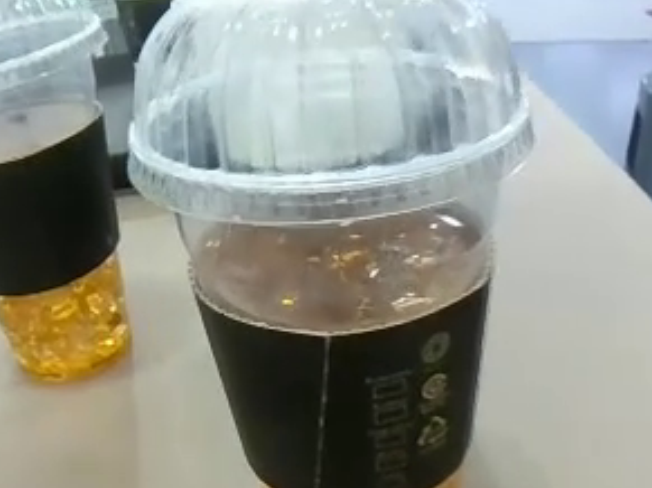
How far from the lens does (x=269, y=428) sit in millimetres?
192

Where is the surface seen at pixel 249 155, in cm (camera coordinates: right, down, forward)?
(-1.5, -1.7, 15.6)

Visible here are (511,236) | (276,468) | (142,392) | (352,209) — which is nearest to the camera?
(352,209)

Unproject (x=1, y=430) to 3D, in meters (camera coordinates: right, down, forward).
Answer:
(-0.138, 0.077, 0.319)

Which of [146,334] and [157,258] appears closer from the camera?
[146,334]

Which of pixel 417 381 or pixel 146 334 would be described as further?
pixel 146 334

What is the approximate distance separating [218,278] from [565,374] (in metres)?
0.20

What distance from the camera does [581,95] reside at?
330.8 centimetres

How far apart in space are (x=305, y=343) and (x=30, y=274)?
18.3cm

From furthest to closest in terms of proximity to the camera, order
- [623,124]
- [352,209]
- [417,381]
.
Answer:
[623,124] > [417,381] > [352,209]

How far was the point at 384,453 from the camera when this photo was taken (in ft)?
0.62

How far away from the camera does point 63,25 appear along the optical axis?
11.13 inches

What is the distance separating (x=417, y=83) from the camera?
149 mm

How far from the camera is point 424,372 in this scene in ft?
0.59

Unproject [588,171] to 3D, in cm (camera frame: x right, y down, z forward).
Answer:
(16.7, -4.9, 50.0)

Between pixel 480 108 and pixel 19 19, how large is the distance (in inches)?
7.56

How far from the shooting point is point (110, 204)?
337mm

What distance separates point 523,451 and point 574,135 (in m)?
0.33

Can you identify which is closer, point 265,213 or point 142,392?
point 265,213

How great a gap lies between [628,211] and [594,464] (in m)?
0.21

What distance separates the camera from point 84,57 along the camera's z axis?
0.29 metres

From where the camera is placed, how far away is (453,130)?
15.2cm
